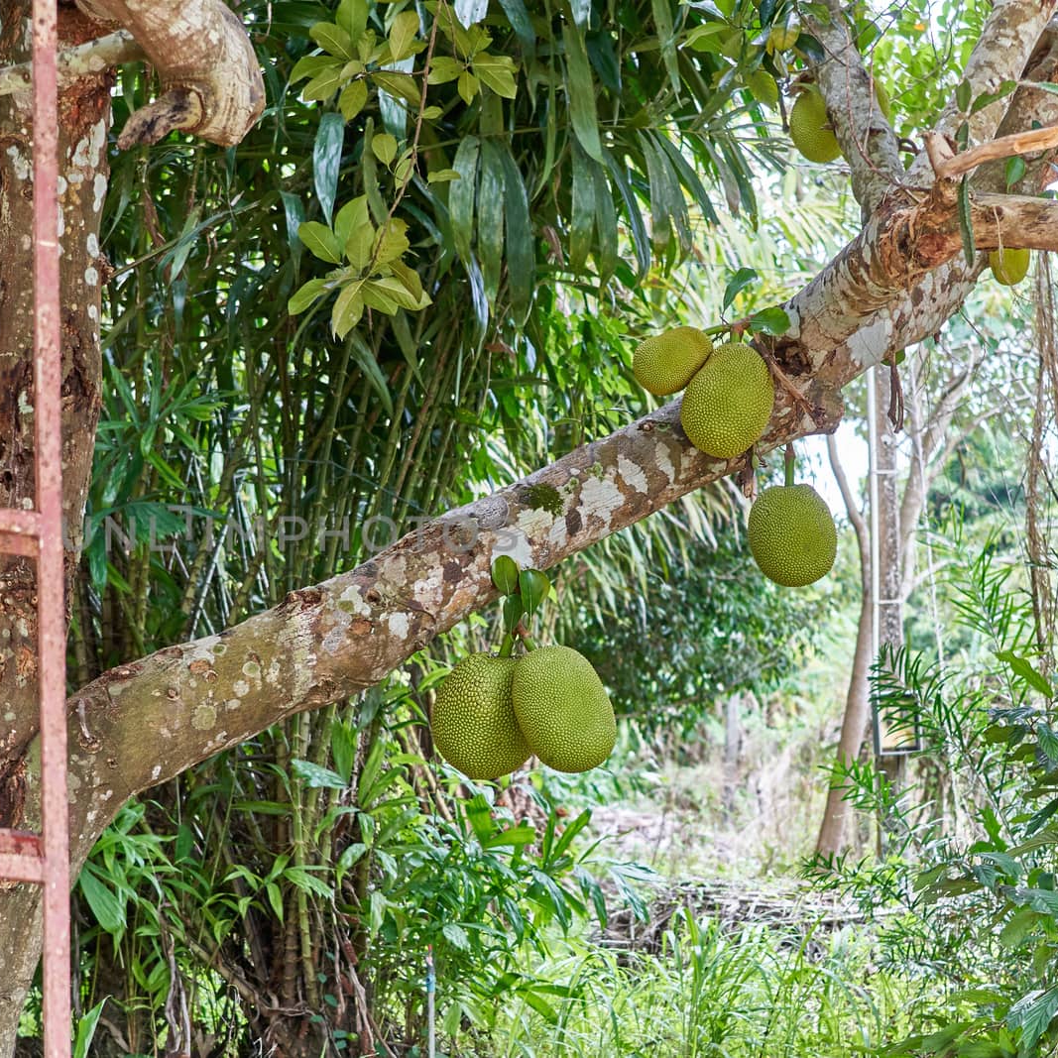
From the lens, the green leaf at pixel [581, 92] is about 2.66 m away.
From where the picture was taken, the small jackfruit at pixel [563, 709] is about 2.58 m away.
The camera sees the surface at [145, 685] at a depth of 2.36 m.
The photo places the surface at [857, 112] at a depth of 2.75 m.
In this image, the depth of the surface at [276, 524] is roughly 3.29 m.
